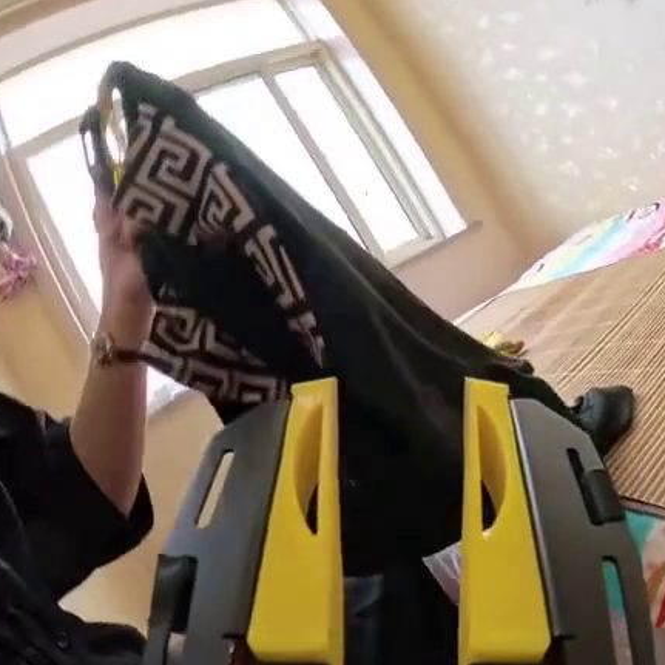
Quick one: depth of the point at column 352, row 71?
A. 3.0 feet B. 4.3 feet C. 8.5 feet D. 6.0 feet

C

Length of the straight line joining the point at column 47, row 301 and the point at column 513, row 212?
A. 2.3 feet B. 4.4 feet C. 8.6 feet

C

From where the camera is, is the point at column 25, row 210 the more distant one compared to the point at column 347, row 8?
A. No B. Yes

A

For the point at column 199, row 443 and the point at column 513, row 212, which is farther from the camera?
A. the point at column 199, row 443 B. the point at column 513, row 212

B

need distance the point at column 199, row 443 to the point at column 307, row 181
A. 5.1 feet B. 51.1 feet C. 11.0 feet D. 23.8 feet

A

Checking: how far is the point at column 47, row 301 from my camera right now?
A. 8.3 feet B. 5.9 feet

B

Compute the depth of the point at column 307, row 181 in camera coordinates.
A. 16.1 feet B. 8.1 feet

B

